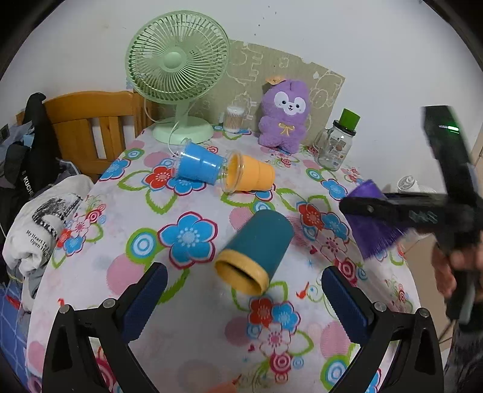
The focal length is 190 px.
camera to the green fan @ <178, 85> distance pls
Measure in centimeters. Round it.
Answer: 29
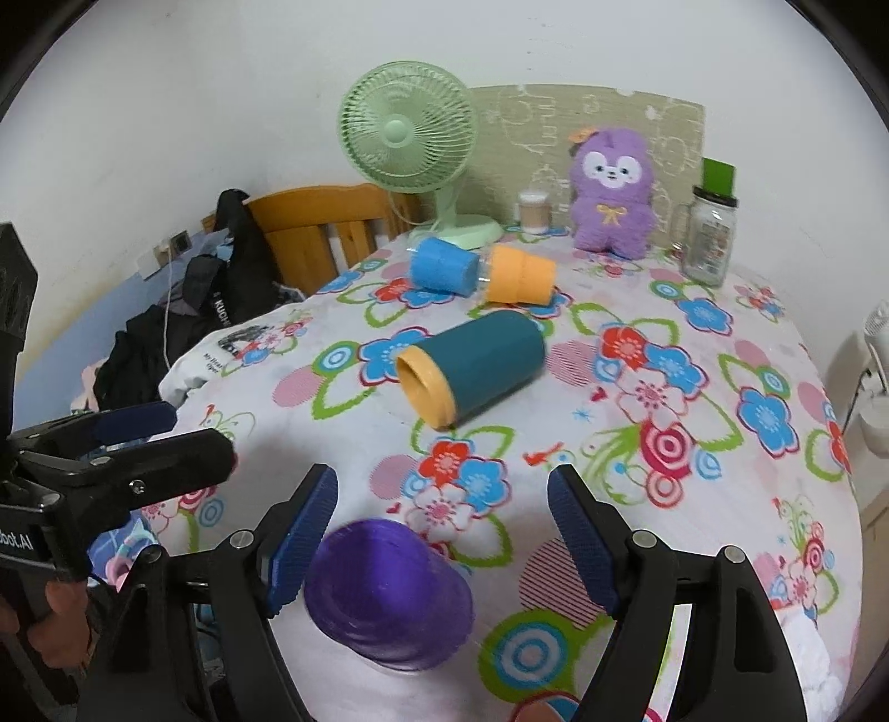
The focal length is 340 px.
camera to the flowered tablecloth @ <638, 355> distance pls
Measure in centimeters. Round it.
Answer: 29
